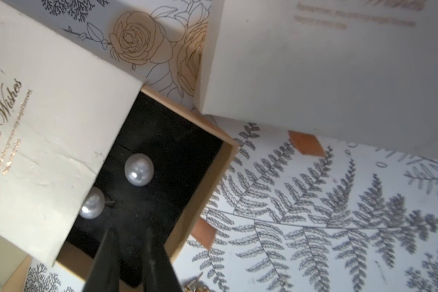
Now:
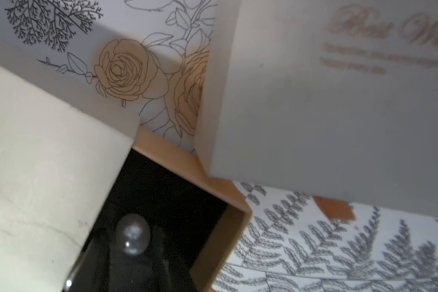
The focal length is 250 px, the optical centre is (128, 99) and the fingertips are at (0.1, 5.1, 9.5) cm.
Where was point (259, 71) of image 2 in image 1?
[245, 25]
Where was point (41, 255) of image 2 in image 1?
[62, 181]
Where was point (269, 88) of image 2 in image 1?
[253, 40]
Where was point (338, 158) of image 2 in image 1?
[309, 99]
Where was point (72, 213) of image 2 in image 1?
[90, 146]
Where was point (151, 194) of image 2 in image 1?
[156, 139]
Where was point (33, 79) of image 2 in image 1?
[62, 33]
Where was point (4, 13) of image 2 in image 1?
out of view
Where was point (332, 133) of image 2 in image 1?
[305, 79]
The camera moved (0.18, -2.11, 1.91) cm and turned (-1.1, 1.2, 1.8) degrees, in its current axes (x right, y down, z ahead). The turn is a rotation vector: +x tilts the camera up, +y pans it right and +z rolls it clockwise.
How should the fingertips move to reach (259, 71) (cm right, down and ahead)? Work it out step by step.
In image 1: (245, 25)
Lens distortion: small
With the camera's turn undone = (245, 25) rotated by (1.1, -1.2, -1.8) degrees = (237, 17)
Shift in y = 17 - 71 = -54 px
Pixels from centre = 17 - 99 = -82 px
Depth = (focal length × move down - pixels from centre × move ahead) / shift = (250 × (-2.11) - (-82) × 1.91) / (-54) = (-527.5 - (-156.62)) / (-54) = -370.88 / (-54) = 6.9 cm
Right of the camera = (x - centre x) × depth / focal length = (259 - 128) × 6.9 / 250 = 3.6 cm
Down from the camera = (y - centre y) × depth / focal length = (71 - 99) × 6.9 / 250 = -0.8 cm
From the fingertips = (right, down, depth) - fingertips = (3.6, -0.8, 6.9) - (0.1, 5.1, 9.5) = (3.5, -5.9, -2.6) cm
Between the fingers? no
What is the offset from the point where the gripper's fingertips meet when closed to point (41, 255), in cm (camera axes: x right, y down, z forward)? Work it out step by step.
In image 1: (62, 181)
Lens distortion: small
With the camera's turn undone = (62, 181) rotated by (1.1, -1.2, -1.8) degrees = (59, 178)
Shift in y = 178 - 255 = -77 px
Pixels from centre = 178 - 99 = 79 px
Depth = (focal length × move down - pixels from centre × move ahead) / shift = (250 × (-2.11) - 79 × 1.91) / (-77) = (-527.5 - 150.89) / (-77) = -678.39 / (-77) = 8.8 cm
Right of the camera ≈ -3.1 cm
Down from the camera ≈ 5.1 cm
From the fingertips = (right, down, depth) - fingertips = (-3.1, 5.1, 8.8) - (0.1, 5.1, 9.5) = (-3.2, 0.0, -0.7) cm
Between the fingers? maybe
